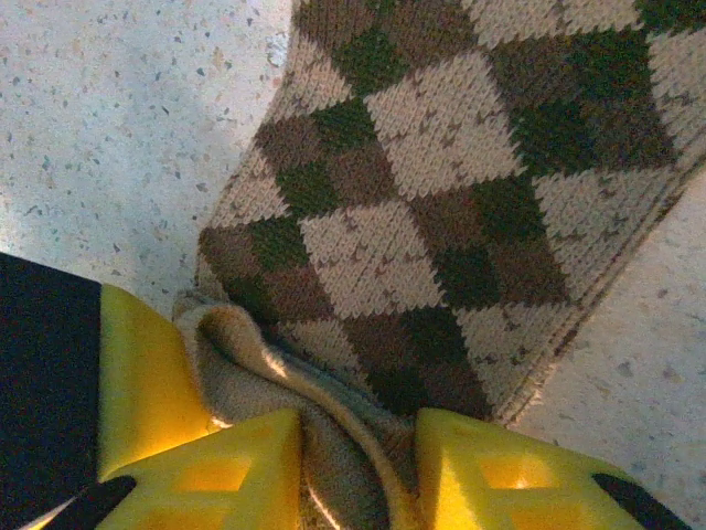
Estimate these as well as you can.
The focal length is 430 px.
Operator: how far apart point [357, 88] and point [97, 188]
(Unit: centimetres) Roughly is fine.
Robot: Approx. 9 centimetres
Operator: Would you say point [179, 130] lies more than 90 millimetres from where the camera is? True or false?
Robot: True
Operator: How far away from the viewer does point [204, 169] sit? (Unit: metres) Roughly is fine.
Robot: Approx. 0.12 metres
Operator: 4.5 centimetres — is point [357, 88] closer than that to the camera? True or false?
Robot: False
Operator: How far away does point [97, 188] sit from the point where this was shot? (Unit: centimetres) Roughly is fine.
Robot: Approx. 13 centimetres
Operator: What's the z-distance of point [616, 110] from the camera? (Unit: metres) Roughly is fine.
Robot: Approx. 0.08 metres
